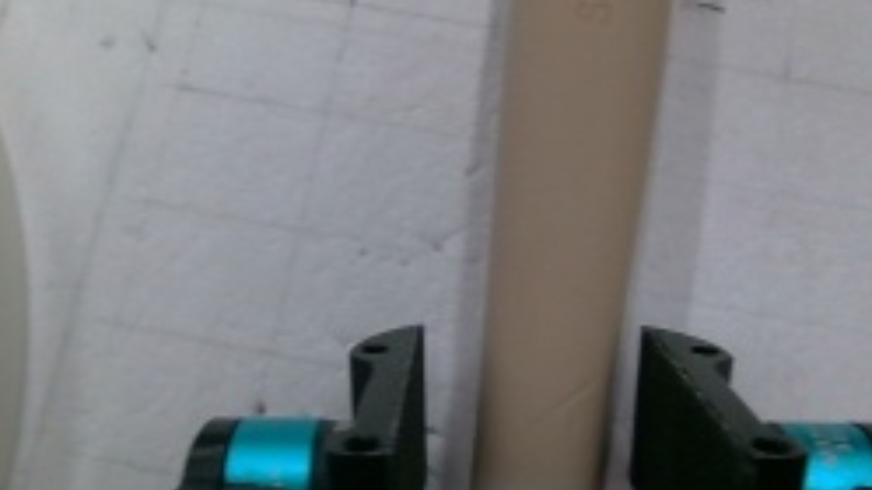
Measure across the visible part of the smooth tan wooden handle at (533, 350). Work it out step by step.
Physical size ≈ 1.5 cm
Opposite edges: (484, 345), (609, 358)
Size in the image = √((609 - 484)² + (358 - 345)²) = 126 px
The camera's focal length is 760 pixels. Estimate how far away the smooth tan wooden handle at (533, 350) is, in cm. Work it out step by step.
Depth = focal length · physical size / size in the image = 760 · 1.5 / 126 = 9.0 cm
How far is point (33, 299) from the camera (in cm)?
11.5
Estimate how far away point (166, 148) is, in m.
0.119
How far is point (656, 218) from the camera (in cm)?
11.7
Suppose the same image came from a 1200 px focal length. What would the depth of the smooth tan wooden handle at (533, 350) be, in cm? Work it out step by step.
Depth = focal length · physical size / size in the image = 1200 · 1.5 / 126 = 14.3 cm
